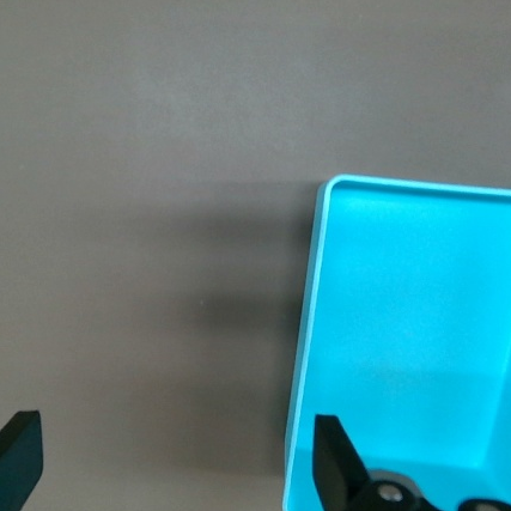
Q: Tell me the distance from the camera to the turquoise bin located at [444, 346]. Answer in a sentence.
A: The turquoise bin sits 19.0 inches from the camera.
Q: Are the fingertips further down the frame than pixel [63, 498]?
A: No.
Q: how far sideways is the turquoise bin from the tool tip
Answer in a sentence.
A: With respect to the gripper tips, the lateral displacement of the turquoise bin is 10.1 inches to the right.
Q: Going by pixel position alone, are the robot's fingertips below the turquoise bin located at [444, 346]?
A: Yes.
